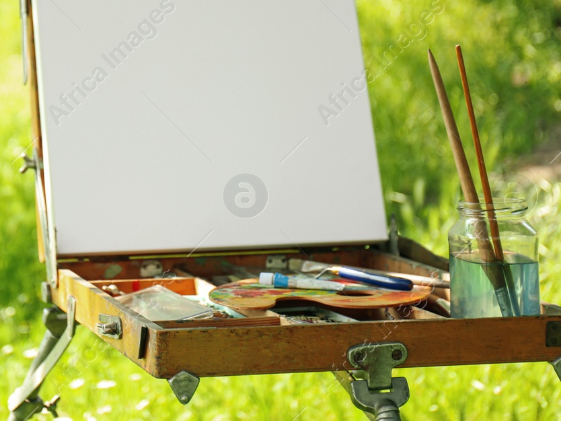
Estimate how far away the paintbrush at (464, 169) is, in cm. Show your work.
Edge pixels: (429, 53), (514, 316)
Physical size across the view ≈ 30.0 cm
Apparent size = sqrt((514 - 429)^2 + (316 - 53)^2) = 276 px
Focal length ≈ 3260 px
Depth = focal length * physical size / apparent size = 3260 * 30.0 / 276 = 354.3 cm
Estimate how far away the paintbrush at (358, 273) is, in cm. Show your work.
Edge pixels: (288, 262), (413, 286)
Physical size across the view ≈ 14.2 cm
Apparent size = sqrt((413 - 288)^2 + (286 - 262)^2) = 127 px
Depth = focal length * physical size / apparent size = 3260 * 14.2 / 127 = 364.5 cm
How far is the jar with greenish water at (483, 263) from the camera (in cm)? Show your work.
Edge pixels: (496, 198), (496, 316)
Physical size across the view ≈ 12.8 cm
Apparent size = 316 - 198 = 118 px
Depth = focal length * physical size / apparent size = 3260 * 12.8 / 118 = 353.6 cm
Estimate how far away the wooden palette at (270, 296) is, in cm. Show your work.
Edge pixels: (208, 294), (432, 290)
Physical size across the view ≈ 24.6 cm
Apparent size = sqrt((432 - 208)^2 + (294 - 290)^2) = 224 px
Depth = focal length * physical size / apparent size = 3260 * 24.6 / 224 = 358.0 cm
